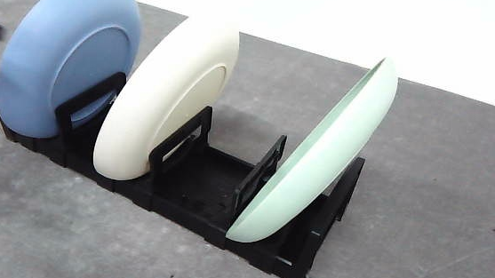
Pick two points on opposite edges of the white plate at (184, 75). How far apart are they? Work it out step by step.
True span ≈ 17.4 cm
Edge pixels: (95, 167), (232, 25)
Apparent span = √((232 − 95)² + (167 − 25)²) = 197 px
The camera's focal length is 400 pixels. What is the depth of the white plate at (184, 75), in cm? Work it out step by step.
Depth = focal length × true span ÷ apparent span = 400 × 17.4 ÷ 197 = 35.3 cm
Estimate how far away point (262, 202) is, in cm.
27.6
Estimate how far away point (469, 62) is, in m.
0.607
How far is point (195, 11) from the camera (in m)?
0.807
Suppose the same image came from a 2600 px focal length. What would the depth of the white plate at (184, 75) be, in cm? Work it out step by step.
Depth = focal length × true span ÷ apparent span = 2600 × 17.4 ÷ 197 = 229.6 cm
